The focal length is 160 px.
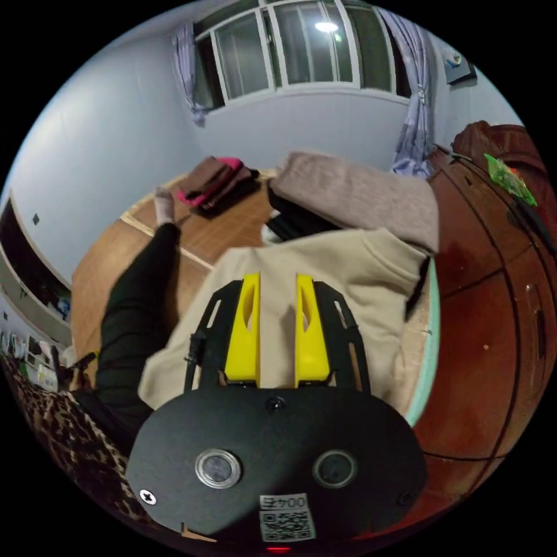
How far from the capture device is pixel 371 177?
252mm

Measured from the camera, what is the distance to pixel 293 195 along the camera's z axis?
0.292 metres

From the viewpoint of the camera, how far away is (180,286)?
0.551m

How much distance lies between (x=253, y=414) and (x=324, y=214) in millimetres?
300

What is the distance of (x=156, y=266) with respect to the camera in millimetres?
455

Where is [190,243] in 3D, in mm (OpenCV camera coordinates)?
(-428, -184, 688)

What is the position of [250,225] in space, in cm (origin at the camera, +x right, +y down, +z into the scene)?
(-13.5, -25.3, 69.2)

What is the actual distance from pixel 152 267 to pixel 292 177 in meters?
0.498

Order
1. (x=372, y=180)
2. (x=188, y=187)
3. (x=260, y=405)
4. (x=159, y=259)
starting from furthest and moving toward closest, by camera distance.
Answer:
(x=188, y=187), (x=159, y=259), (x=372, y=180), (x=260, y=405)

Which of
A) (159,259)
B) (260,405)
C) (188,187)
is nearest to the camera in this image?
(260,405)

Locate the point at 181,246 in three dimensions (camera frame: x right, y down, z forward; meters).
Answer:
(-0.478, -0.173, 0.688)

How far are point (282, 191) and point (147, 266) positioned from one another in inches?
18.34

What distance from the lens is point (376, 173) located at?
25.1 centimetres

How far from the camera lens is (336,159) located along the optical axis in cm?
27.2

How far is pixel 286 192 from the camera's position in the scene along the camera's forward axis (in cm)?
29.8

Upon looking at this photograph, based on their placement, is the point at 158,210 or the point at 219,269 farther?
the point at 158,210

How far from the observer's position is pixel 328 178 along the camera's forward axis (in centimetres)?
27.4

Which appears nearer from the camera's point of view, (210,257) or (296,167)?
(296,167)

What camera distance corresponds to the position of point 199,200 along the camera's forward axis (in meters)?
0.666

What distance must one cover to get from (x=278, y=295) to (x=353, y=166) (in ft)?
1.011

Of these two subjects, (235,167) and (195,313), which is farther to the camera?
(235,167)

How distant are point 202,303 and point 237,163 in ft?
2.404

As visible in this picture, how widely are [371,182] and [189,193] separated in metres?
0.777
